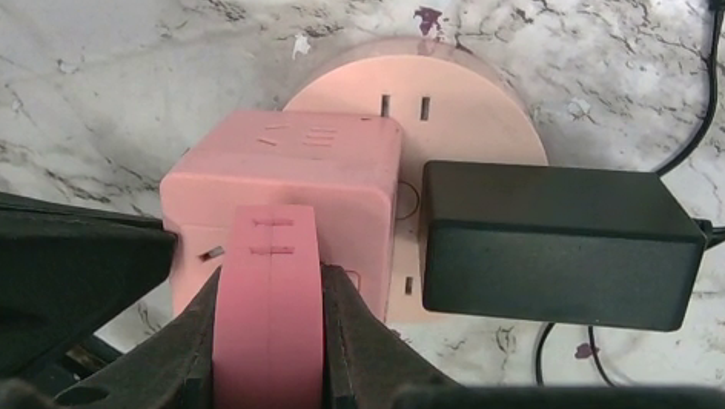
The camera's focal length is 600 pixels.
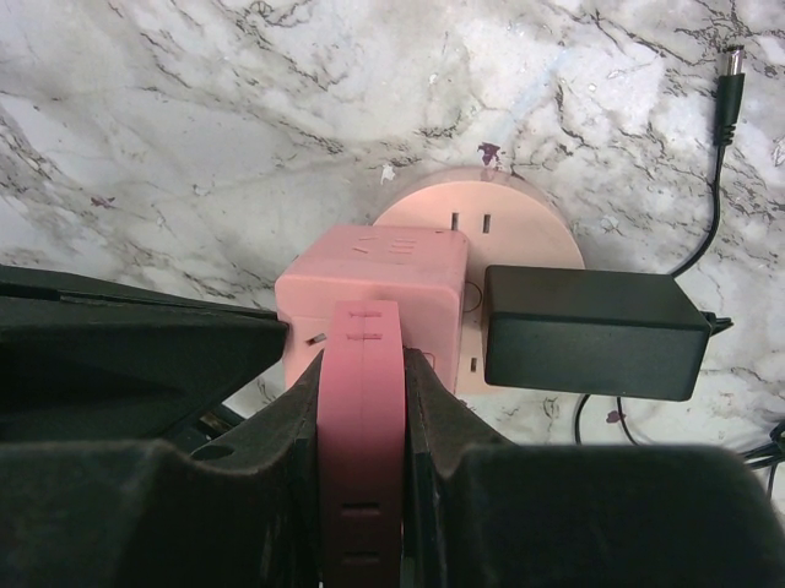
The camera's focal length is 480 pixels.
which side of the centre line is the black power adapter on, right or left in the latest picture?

right

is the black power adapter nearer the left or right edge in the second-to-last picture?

right

